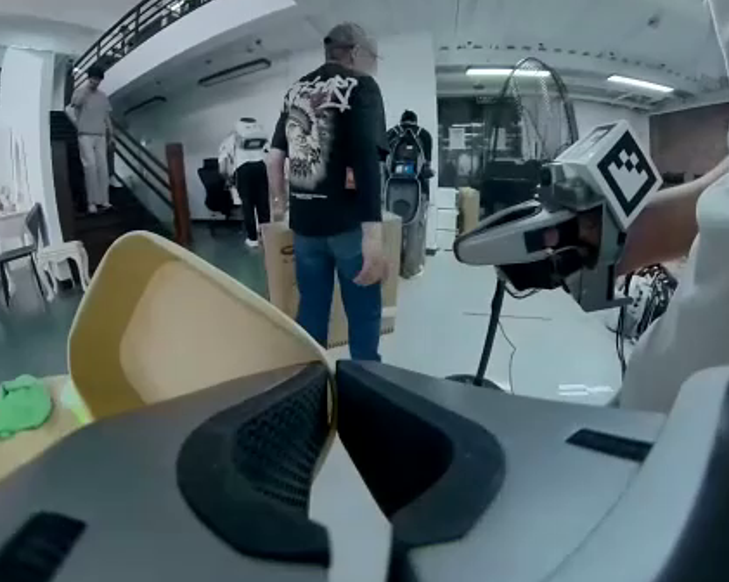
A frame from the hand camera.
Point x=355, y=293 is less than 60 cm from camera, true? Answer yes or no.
No.

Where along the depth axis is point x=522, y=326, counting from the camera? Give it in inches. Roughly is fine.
76

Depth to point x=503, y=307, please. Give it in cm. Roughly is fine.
219

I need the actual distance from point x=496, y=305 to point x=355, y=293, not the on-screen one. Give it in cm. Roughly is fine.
59

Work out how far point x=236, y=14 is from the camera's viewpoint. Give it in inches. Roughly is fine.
59

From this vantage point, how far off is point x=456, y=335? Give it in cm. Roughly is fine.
188

